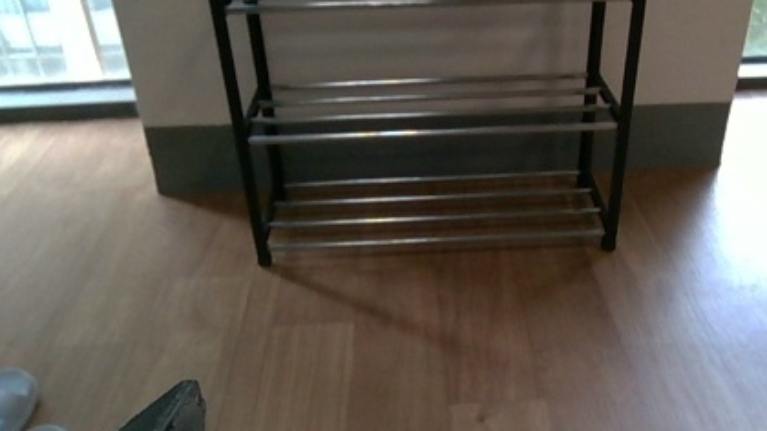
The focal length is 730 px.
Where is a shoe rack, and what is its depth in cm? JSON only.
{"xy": [510, 203], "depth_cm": 116.1}
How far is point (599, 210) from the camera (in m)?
1.118
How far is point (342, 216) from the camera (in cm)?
112.8
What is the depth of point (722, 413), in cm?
77.0
